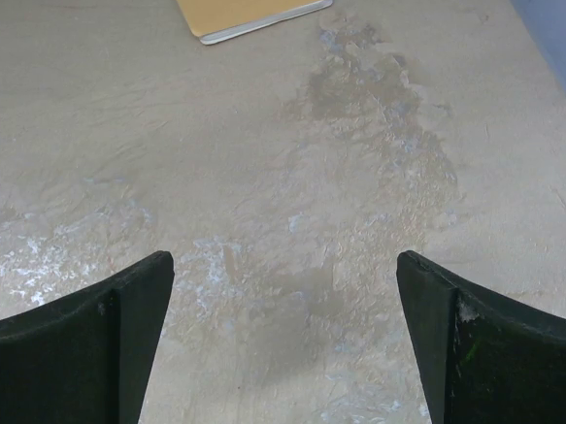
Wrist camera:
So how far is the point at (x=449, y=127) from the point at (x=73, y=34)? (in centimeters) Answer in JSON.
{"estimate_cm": 26.6}
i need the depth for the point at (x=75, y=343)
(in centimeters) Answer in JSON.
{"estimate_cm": 8.2}
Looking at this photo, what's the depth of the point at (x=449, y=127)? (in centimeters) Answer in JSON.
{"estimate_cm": 25.7}
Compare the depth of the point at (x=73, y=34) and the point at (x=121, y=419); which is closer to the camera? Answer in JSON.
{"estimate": "point at (x=121, y=419)"}
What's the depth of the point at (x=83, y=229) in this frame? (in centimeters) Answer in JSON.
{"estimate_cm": 22.1}
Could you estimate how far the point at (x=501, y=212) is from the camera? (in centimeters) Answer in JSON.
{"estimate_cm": 23.8}
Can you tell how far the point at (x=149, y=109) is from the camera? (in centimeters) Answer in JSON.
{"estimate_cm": 24.9}
